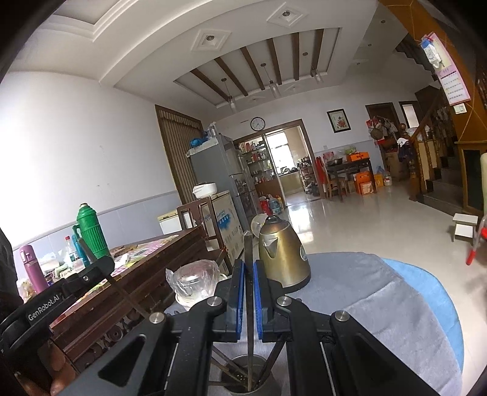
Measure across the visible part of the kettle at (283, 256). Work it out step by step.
Real size: about 23.7 cm
Endpoints: (267, 217), (297, 290)
Apparent size = sqrt((297 - 267)^2 + (290 - 217)^2) = 79 px
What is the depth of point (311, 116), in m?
3.79
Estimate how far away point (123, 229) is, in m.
1.49
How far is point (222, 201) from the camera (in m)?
2.35
